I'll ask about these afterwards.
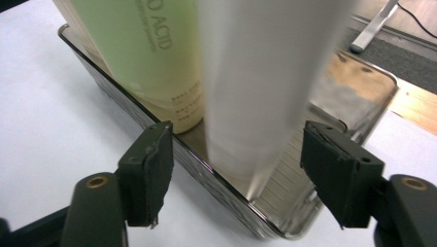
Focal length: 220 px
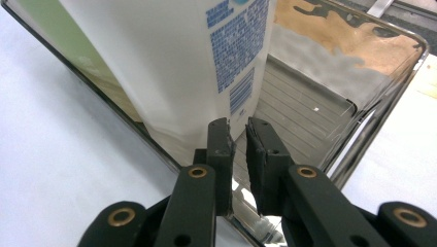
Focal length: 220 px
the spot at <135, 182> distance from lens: 18 centimetres
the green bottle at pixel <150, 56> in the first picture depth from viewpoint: 14 centimetres
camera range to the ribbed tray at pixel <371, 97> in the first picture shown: 20 centimetres
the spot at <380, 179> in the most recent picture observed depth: 17 centimetres
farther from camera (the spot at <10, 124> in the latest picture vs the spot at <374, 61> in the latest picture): the spot at <10, 124> in the latest picture
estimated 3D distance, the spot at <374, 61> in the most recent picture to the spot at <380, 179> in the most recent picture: 9 centimetres
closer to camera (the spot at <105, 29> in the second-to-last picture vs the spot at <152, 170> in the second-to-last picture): the spot at <152, 170> in the second-to-last picture
